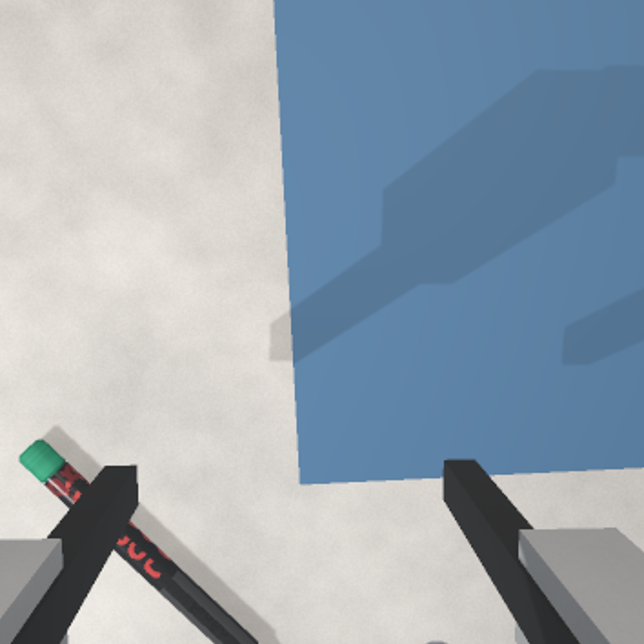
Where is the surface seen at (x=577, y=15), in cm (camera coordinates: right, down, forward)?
(8.9, -10.7, 19.5)

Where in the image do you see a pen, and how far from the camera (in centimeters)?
(148, 559), 20.1 centimeters

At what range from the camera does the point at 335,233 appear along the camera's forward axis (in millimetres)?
200

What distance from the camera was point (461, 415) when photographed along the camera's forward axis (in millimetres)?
209

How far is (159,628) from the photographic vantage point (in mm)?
215

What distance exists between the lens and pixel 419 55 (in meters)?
0.194

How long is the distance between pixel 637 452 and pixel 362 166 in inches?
5.80

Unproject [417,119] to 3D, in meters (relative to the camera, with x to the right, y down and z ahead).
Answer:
(0.034, -0.072, 0.196)

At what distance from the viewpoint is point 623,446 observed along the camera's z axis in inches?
8.37

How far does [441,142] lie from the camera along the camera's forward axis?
0.198 meters

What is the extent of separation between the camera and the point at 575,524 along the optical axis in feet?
0.710

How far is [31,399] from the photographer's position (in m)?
0.203
